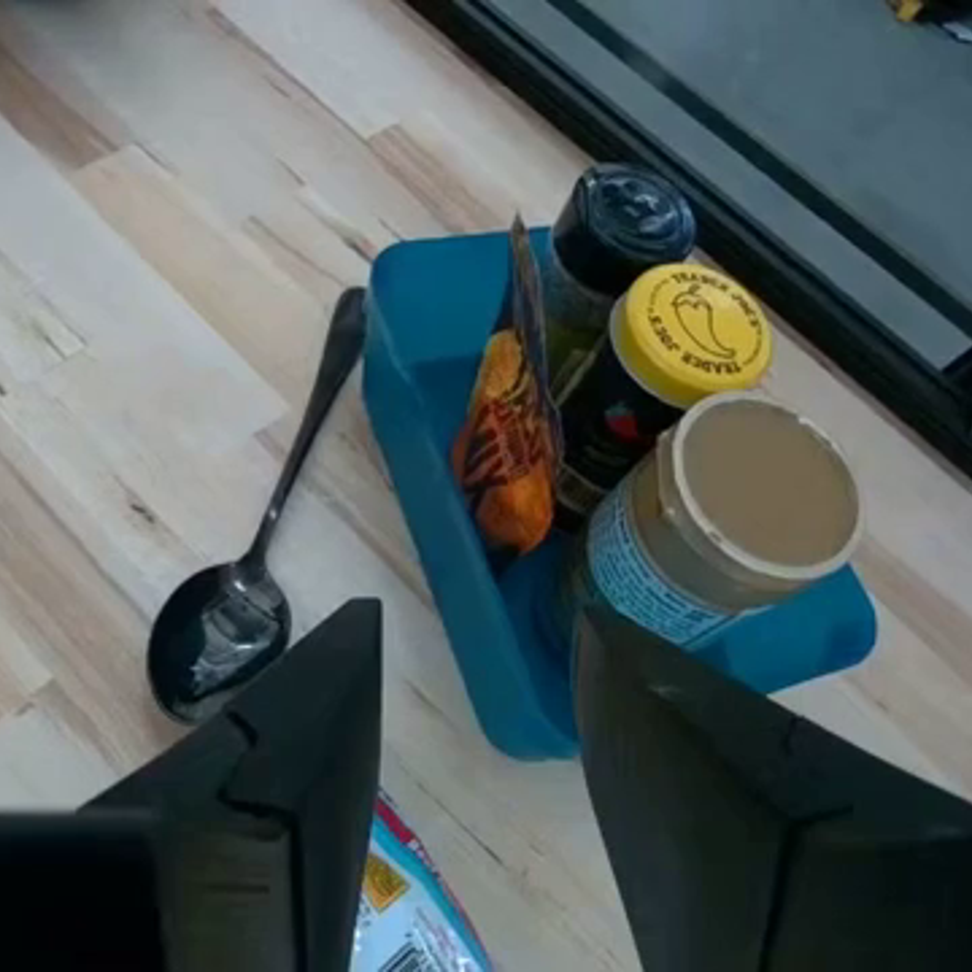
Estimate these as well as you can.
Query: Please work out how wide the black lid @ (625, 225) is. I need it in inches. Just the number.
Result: 1.9
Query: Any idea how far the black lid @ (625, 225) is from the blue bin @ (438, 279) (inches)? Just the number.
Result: 2.9
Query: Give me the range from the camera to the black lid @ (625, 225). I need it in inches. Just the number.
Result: 11.4
